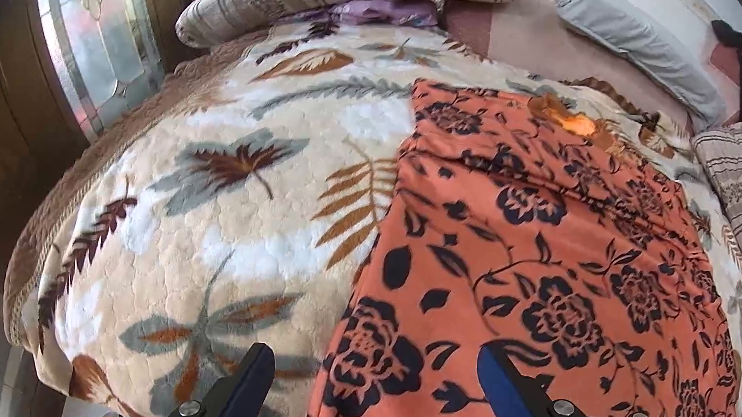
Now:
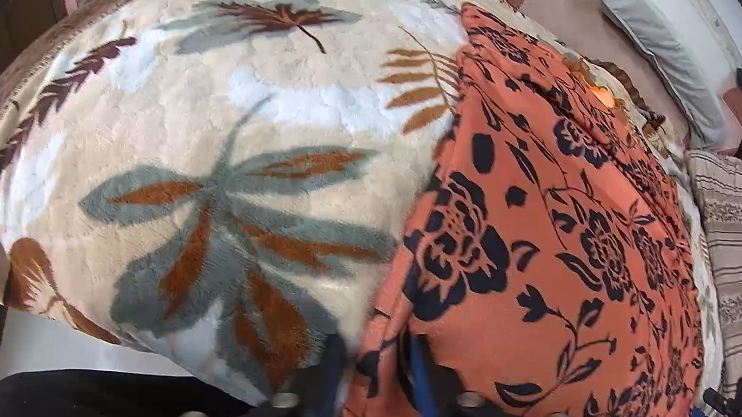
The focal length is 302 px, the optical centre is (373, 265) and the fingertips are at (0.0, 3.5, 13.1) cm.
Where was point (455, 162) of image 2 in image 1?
[365, 287]
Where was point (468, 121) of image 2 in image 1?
[384, 239]
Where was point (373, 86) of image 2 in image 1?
[308, 225]
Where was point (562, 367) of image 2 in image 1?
out of view
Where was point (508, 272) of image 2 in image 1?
[422, 373]
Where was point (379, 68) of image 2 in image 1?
[316, 202]
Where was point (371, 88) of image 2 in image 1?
[306, 228]
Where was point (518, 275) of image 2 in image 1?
[433, 374]
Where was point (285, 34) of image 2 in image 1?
[242, 184]
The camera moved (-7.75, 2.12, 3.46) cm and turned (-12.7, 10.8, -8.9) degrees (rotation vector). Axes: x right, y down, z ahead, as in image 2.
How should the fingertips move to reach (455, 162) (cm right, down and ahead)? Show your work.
In image 1: (365, 287)
Lens distortion: small
Without the rotation = (365, 287) rotated by (12.7, -10.8, 8.9) degrees = (309, 213)
Shift in x = 309 − 455 = -146 px
Pixels from centre = 309 − 373 = -64 px
Depth = (focal length × move right − pixels from centre × move ahead) ÷ shift = (302 × (-7.75) − (-64) × 3.46) ÷ (-146) = (-2340.5 − (-221.44)) ÷ (-146) = -2119.06 ÷ (-146) = 14.5 cm
Right of the camera ≈ 4.2 cm
Down from the camera ≈ -5.3 cm
From the fingertips = (right, down, depth) − fingertips = (4.2, -5.3, 14.5) − (0.0, 3.5, 13.1) = (4.2, -8.8, 1.4) cm
Between the fingers? no
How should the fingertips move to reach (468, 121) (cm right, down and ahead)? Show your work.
In image 1: (384, 239)
Lens distortion: too large to triangulate
Estimated depth ≈ 15.4 cm
Right of the camera ≈ 5.4 cm
Down from the camera ≈ -8.4 cm
From the fingertips = (right, down, depth) − fingertips = (5.4, -8.4, 15.4) − (0.0, 3.5, 13.1) = (5.4, -11.9, 2.3) cm
Between the fingers? no
